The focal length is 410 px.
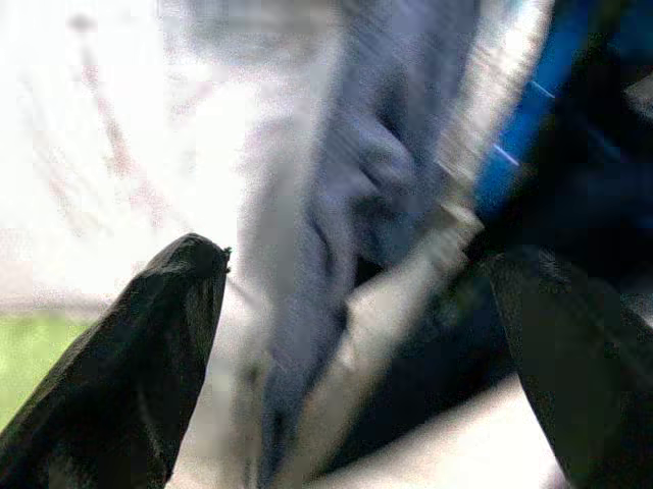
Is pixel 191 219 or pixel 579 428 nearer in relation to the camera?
pixel 579 428

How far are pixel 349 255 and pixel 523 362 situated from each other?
0.09 m

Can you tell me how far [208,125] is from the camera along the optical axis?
20.5 cm

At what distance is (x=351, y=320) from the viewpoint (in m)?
0.21

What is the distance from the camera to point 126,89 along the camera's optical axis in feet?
0.58

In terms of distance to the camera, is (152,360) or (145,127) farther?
(145,127)

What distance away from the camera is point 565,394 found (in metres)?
0.07

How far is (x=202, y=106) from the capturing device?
20.0 cm

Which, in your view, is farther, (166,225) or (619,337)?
(166,225)

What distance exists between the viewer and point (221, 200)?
223mm

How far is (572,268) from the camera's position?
0.260ft

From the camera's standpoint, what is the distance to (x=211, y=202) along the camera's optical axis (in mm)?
219

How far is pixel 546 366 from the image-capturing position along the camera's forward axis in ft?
0.26

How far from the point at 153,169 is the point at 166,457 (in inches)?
6.04

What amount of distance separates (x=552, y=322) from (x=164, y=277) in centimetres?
7.0

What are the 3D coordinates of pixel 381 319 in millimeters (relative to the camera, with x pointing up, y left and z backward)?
(-38, -26, -202)

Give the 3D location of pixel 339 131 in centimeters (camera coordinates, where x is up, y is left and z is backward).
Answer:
(3.1, -0.4, -11.8)

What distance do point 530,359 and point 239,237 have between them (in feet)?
0.59

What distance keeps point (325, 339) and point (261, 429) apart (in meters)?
0.10

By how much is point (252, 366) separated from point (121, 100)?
0.517 feet

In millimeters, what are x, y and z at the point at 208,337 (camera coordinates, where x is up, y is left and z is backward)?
(-21, 26, -91)
